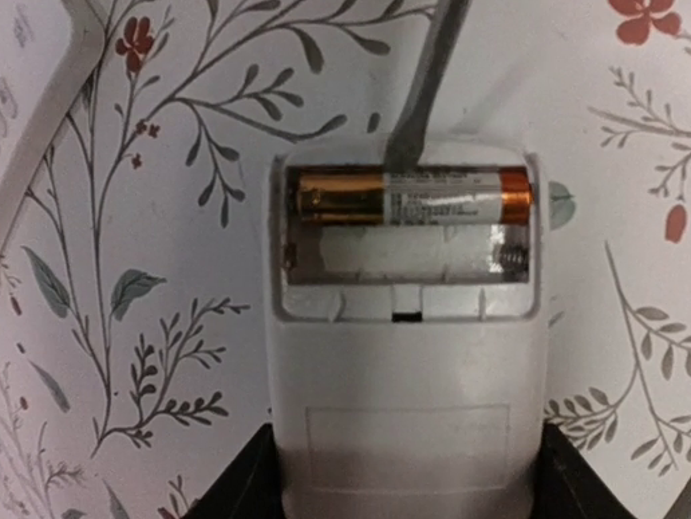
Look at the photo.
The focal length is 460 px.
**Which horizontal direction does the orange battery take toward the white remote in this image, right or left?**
left

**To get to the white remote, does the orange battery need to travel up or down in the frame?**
up

